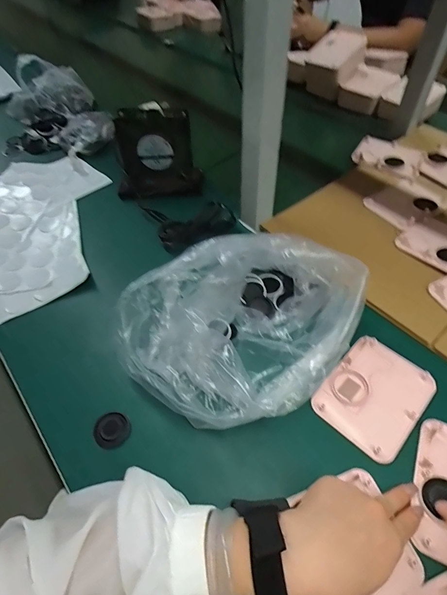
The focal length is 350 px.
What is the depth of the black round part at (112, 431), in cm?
38.8
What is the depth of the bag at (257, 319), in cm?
41.0
